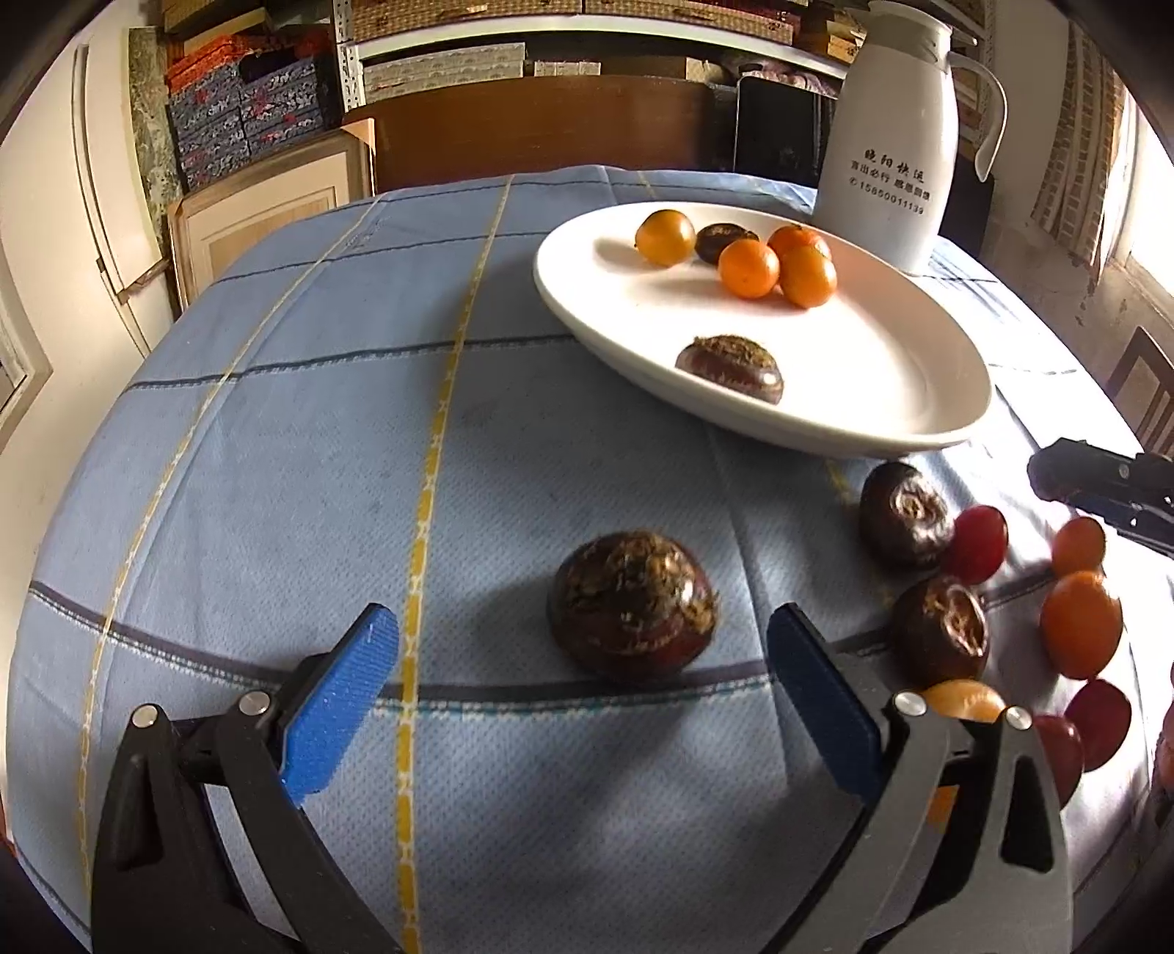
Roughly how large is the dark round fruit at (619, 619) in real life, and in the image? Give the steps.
Physical size: about 4.0 cm
Endpoints: (578, 661), (687, 551)
Size in the image = sqrt((687 - 578)^2 + (661 - 551)^2) = 155 px
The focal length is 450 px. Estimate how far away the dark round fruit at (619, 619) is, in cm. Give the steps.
Depth = focal length * physical size / size in the image = 450 * 4.0 / 155 = 11.6 cm
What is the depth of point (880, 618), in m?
0.123
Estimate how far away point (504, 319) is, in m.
0.230
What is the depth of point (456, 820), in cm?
8.9
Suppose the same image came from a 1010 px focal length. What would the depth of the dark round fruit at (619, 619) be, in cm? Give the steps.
Depth = focal length * physical size / size in the image = 1010 * 4.0 / 155 = 26.1 cm
